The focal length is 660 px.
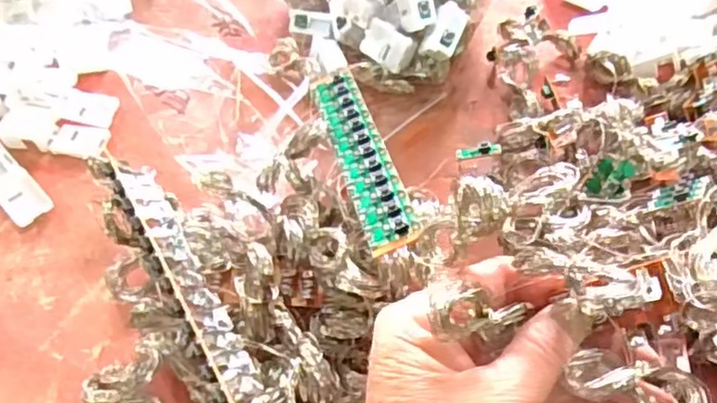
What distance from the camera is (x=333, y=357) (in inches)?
10.69

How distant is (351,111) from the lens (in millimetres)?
318

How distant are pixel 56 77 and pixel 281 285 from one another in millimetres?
210

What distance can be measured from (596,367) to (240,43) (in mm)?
283

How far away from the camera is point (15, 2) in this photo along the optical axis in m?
0.44

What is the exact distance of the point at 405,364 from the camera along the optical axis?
211 mm

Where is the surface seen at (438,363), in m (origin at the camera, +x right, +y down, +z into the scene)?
(0.027, 0.054, 0.211)

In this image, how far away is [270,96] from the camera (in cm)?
37.9

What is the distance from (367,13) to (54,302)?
0.707ft

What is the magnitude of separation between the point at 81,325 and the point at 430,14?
0.23 meters

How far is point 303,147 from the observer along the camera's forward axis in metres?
0.31

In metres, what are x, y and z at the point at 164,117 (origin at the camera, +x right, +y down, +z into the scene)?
(-0.100, -0.042, 0.365)

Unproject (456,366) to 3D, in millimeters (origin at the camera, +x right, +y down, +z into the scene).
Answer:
(33, 56, 214)

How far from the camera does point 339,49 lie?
384 mm

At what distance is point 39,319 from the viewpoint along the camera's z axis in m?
0.32

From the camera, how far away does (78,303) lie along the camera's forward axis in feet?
1.06
